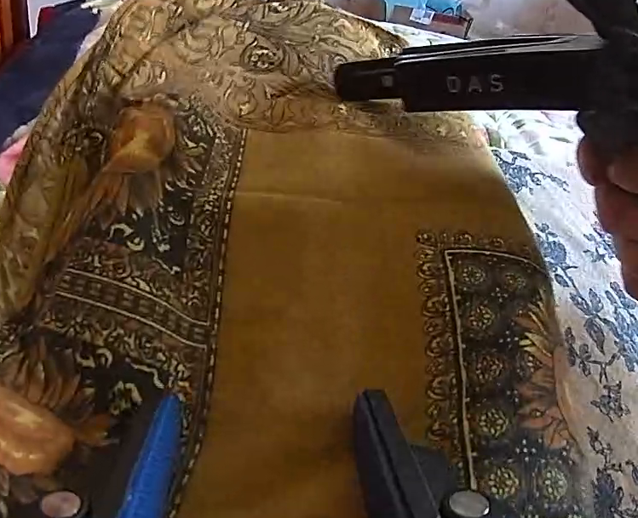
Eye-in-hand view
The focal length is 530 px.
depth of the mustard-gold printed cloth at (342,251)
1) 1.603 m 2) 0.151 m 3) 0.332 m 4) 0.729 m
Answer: 2
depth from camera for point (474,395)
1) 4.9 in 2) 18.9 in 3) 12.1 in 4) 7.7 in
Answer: 1
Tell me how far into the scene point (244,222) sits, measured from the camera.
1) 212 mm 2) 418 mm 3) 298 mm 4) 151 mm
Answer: 4
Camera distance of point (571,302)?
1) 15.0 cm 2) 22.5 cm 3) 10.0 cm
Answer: 2
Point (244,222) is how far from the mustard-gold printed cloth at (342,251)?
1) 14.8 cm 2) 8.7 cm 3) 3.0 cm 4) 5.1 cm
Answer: 3
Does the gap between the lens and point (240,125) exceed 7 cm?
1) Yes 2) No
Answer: 1
